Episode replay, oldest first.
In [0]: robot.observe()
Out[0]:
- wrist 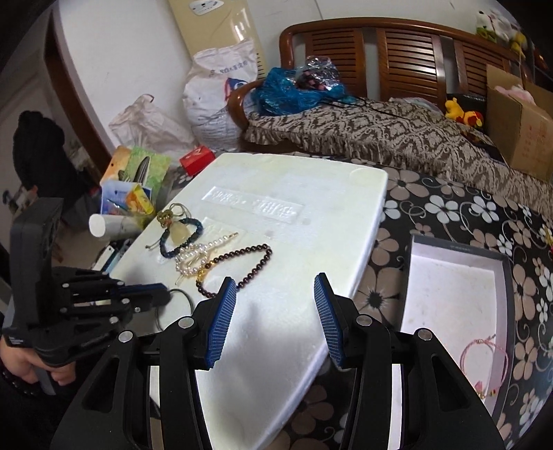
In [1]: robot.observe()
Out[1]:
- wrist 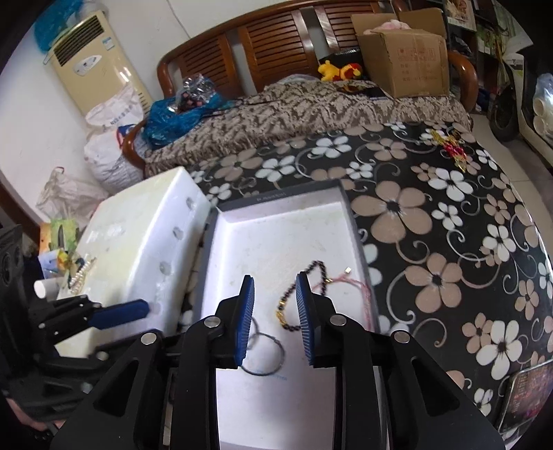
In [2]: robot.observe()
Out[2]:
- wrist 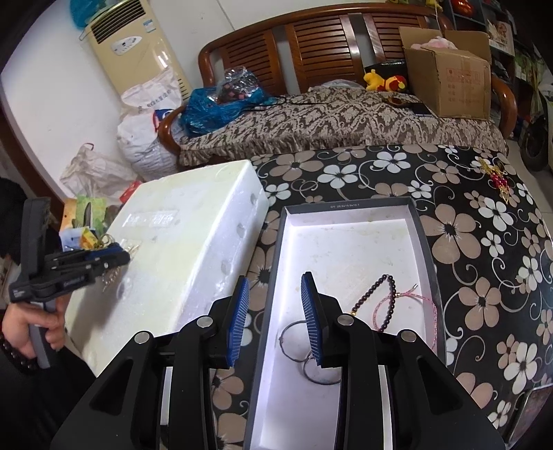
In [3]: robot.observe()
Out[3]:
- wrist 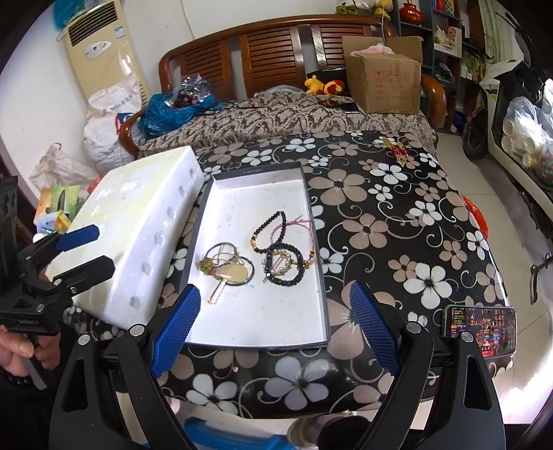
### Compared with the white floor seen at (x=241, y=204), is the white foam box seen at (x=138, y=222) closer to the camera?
Yep

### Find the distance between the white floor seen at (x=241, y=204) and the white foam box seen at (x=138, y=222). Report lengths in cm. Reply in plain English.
Measured in 3D, the distance from the white floor seen at (x=241, y=204) to the white foam box seen at (x=138, y=222) is 17.7 cm.

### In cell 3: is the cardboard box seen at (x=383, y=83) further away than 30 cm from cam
Yep

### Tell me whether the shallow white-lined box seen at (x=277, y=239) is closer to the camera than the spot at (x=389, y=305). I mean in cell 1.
Nope

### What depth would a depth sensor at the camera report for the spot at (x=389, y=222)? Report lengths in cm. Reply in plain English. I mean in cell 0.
The distance between the camera and the spot at (x=389, y=222) comes out to 29.7 cm.

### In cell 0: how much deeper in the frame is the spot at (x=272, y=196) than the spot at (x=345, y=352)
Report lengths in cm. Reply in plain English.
Along the viewing axis, the spot at (x=272, y=196) lies beyond the spot at (x=345, y=352) by 18.6 cm.

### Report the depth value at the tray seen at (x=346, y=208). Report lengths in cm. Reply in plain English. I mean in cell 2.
From the lens, the tray seen at (x=346, y=208) is about 25.8 cm away.

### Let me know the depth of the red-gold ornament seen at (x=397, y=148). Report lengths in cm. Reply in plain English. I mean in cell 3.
In camera coordinates, the red-gold ornament seen at (x=397, y=148) has a depth of 41.2 cm.

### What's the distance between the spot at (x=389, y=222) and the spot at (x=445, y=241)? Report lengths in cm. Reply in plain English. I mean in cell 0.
The distance separating the spot at (x=389, y=222) and the spot at (x=445, y=241) is roughly 10.3 cm.

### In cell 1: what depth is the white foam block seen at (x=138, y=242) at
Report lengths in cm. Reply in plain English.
The white foam block seen at (x=138, y=242) appears at a camera distance of 21.0 cm.

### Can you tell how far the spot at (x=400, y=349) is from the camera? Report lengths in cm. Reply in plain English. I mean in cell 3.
The spot at (x=400, y=349) is at a depth of 6.2 cm.

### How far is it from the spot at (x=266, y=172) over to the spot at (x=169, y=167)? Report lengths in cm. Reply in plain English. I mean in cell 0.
The segment joining the spot at (x=266, y=172) and the spot at (x=169, y=167) has a length of 28.1 cm.

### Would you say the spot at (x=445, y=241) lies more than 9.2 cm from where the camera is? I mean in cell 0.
Yep

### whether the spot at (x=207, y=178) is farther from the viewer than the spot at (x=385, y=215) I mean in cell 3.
Yep

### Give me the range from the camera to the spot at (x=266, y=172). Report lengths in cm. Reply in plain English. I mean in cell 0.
Looking through the camera, the spot at (x=266, y=172) is about 28.7 cm away.

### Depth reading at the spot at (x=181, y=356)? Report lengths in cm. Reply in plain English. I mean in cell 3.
Along the camera's viewing axis, the spot at (x=181, y=356) is 22.1 cm out.

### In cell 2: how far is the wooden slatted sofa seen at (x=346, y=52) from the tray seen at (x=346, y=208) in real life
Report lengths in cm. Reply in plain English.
The direct distance between the tray seen at (x=346, y=208) and the wooden slatted sofa seen at (x=346, y=52) works out to 111.8 cm.

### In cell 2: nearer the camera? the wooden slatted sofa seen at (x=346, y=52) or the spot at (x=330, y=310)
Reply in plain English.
Of the wooden slatted sofa seen at (x=346, y=52) and the spot at (x=330, y=310), nearest the camera position is the spot at (x=330, y=310).

